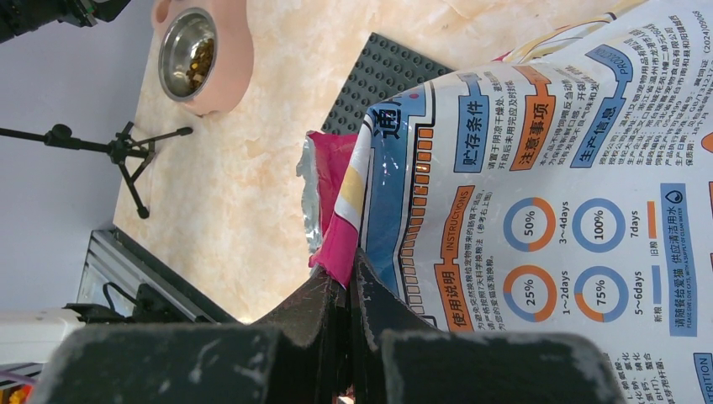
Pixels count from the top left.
Operator: I want to know how far the spot at pixel column 577, row 124 is from the camera. I need it in cm. Roughly is fine.
Robot: 17 cm
Operator: Depth of the spot at pixel column 399, row 263 from the viewer? I need it in cm. Roughly is fine.
Robot: 17 cm
Operator: How much extra depth does the spot at pixel column 538, row 190 have over the spot at pixel column 510, row 389? I need it in cm. Roughly is fine.
Robot: 15 cm
Operator: From this vantage point, how far off is the spot at pixel column 200, row 39? I need it in cm. Roughly is fine.
Robot: 55 cm
Operator: Please tell me the depth of the spot at pixel column 512, row 171 as seen from the camera. I need it in cm. Roughly is fine.
Robot: 17 cm
